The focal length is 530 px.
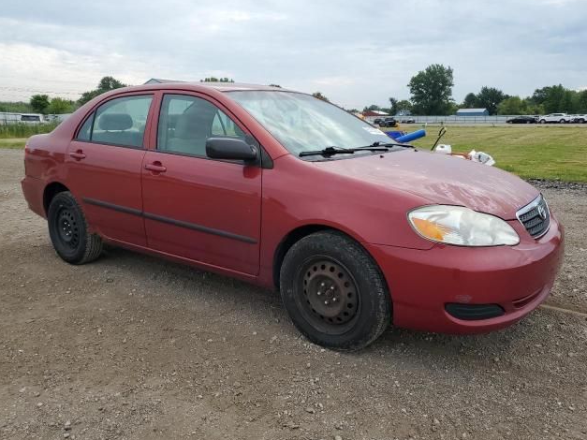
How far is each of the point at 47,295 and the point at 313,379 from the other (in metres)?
2.43

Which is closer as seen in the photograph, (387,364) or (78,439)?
(78,439)

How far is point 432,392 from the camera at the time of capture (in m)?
2.77

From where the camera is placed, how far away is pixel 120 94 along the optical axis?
450 centimetres

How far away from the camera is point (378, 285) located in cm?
292

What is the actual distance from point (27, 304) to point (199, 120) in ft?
6.26

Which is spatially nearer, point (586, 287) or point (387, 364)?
point (387, 364)

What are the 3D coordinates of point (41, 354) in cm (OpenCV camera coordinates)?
(-153, 81, 322)

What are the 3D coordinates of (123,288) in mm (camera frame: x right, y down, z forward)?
(-1378, 556, 4293)

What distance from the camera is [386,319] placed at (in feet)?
9.84

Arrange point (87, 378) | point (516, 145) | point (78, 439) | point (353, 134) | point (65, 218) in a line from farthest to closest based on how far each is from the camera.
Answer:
point (516, 145)
point (65, 218)
point (353, 134)
point (87, 378)
point (78, 439)

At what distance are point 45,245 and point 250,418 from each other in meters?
3.91

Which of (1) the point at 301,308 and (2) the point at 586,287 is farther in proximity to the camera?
(2) the point at 586,287

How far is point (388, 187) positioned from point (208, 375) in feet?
4.77

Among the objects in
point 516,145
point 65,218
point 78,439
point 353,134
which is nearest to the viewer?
point 78,439

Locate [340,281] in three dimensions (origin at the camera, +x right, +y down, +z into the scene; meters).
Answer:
(0.27, 0.36, 3.07)

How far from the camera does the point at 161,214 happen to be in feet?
12.9

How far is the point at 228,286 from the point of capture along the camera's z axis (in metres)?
4.31

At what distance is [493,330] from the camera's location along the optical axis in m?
2.85

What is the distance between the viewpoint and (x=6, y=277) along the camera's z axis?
4620 millimetres

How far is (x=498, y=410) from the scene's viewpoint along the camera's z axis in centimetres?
260

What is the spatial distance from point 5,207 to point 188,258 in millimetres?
5259

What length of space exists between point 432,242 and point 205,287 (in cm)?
213
